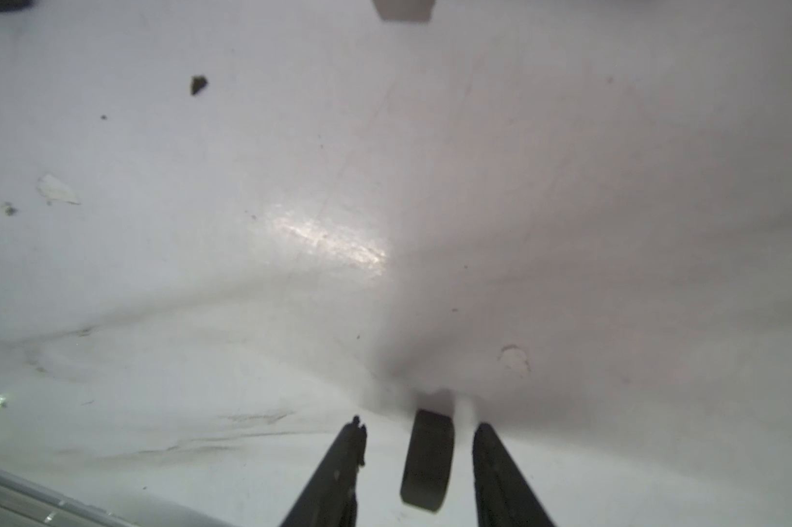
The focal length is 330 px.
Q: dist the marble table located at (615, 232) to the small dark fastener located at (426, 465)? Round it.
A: about 7 centimeters
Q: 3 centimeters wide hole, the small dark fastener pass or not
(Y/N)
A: Y
